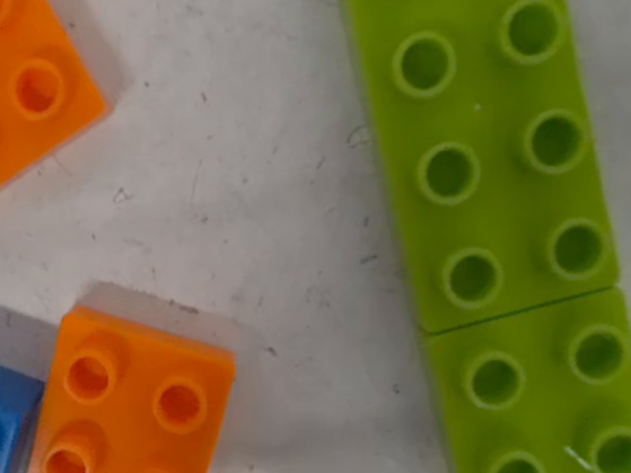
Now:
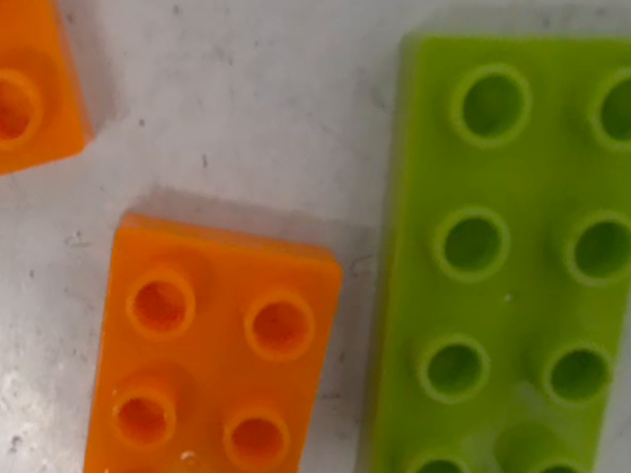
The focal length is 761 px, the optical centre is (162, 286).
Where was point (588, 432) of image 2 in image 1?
[591, 196]
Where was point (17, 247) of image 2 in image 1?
[76, 219]
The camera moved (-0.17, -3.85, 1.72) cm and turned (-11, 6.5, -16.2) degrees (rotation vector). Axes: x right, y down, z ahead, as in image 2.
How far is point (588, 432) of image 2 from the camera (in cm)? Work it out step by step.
Same point in image 1: (591, 196)
Lens distortion: small, but non-square pixels can throw off triangulation
Depth by eye ≈ 10.7 cm
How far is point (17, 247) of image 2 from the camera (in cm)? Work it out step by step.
Same point in image 1: (76, 219)
Lens distortion: small
Without the rotation = (76, 219) rotated by (11, -6.5, 16.2) degrees = (28, 31)
Shift in y = 31 - 247 = -216 px
Pixels from centre = 31 - 286 = -255 px
Depth = (focal length × move down - pixels from centre × move ahead) / shift = (761 × (-3.85) - (-255) × 1.72) / (-216) = (-2929.85 - (-438.6)) / (-216) = -2491.25 / (-216) = 11.5 cm
